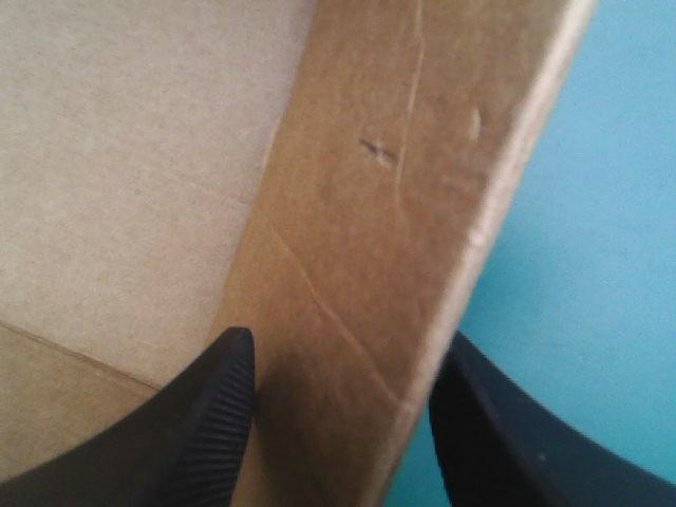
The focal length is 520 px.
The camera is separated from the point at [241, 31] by 17.4 centimeters.
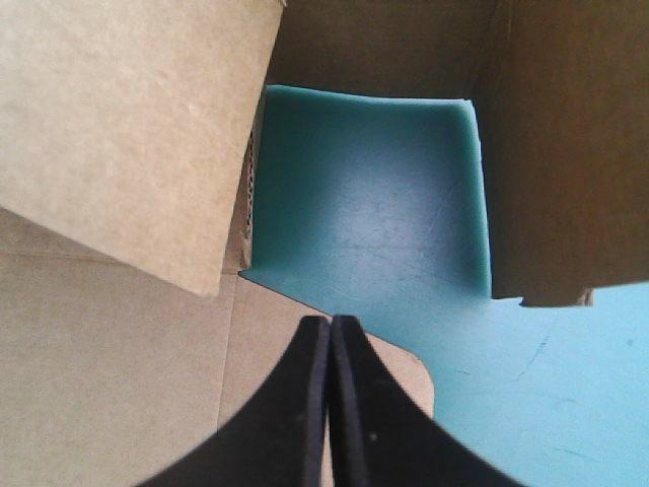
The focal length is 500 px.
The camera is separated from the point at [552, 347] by 23.0 centimeters.
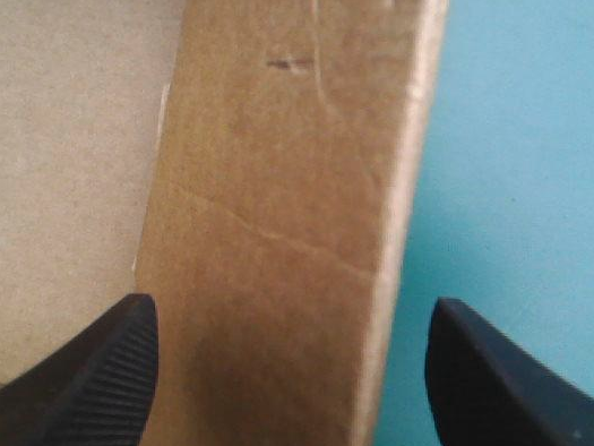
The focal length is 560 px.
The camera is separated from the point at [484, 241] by 18.4 centimeters.
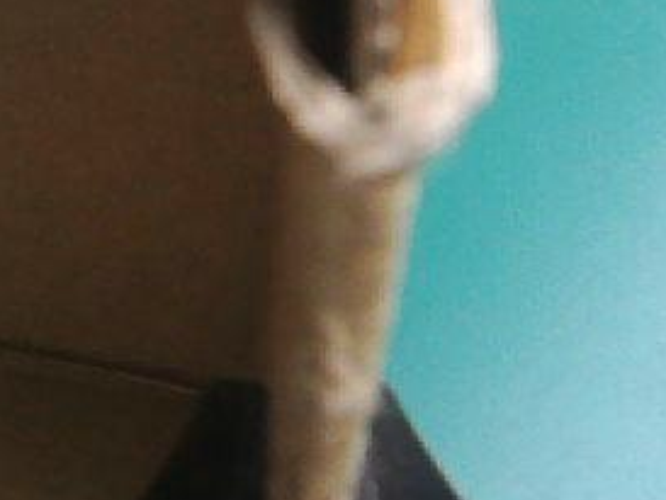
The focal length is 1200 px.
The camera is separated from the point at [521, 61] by 30.8 centimeters.
